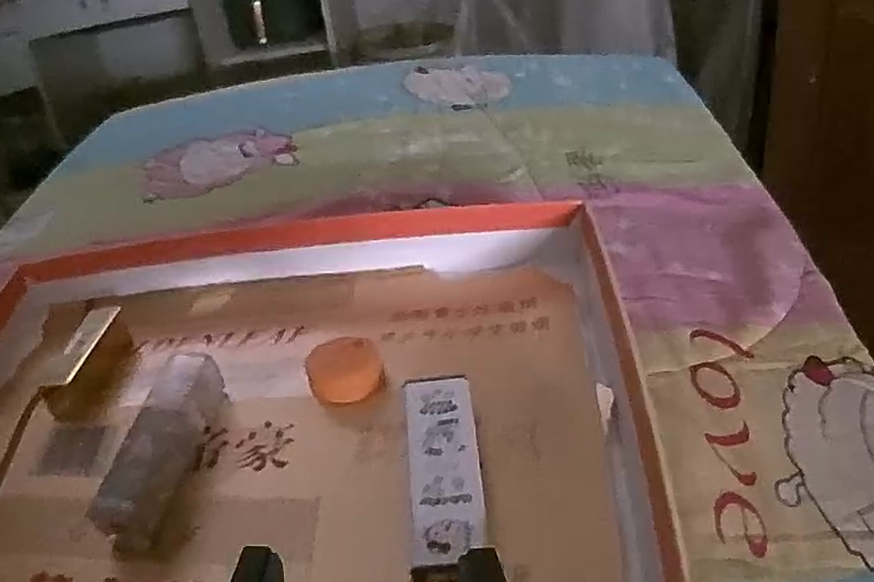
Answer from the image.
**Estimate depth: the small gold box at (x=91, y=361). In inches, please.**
I'd estimate 11.8 in.

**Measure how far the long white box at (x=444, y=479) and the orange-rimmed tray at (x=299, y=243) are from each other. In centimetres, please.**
My estimate is 15.5 cm.

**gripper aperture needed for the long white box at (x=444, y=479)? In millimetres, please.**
That'd be about 24 mm.

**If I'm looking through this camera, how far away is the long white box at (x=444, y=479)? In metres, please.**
About 0.227 m.

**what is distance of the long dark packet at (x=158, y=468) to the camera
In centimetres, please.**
Roughly 24.3 cm from the viewpoint.

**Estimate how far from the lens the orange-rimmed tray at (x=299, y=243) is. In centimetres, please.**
I'd say 32.9 cm.

